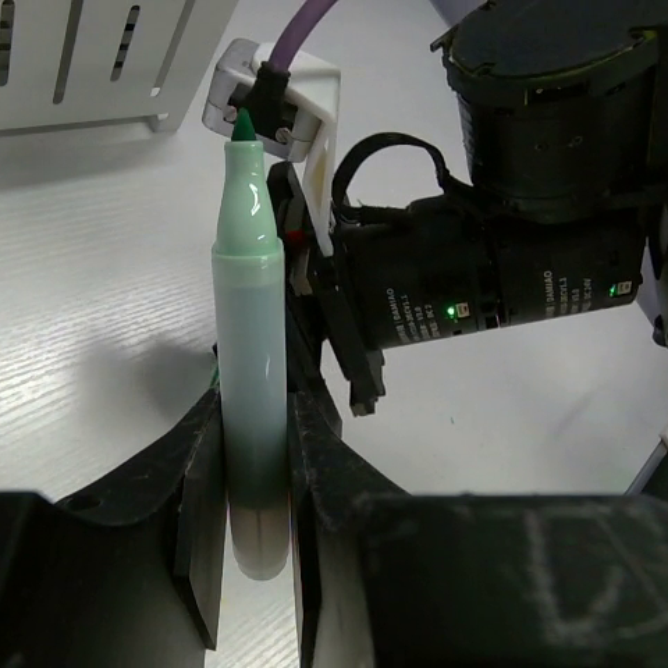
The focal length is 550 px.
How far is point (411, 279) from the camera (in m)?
0.218
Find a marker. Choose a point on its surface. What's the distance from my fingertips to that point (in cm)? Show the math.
Where the fingertips would meet: pixel (259, 401), depth: about 14.9 cm
Marker: pixel (247, 251), depth: about 10.0 cm
Forward = object depth - fingertip depth = 10.0 - 14.9 = -4.9 cm
Right of the fingertips: about 0.0 cm
Down from the fingertips: about -3.3 cm
Total distance = sqrt(forward^2 + right^2 + down^2) = sqrt((-4.9)^2 + 0.0^2 + (-3.3)^2) = 5.9 cm
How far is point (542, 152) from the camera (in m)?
0.165
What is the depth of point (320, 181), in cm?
20.5
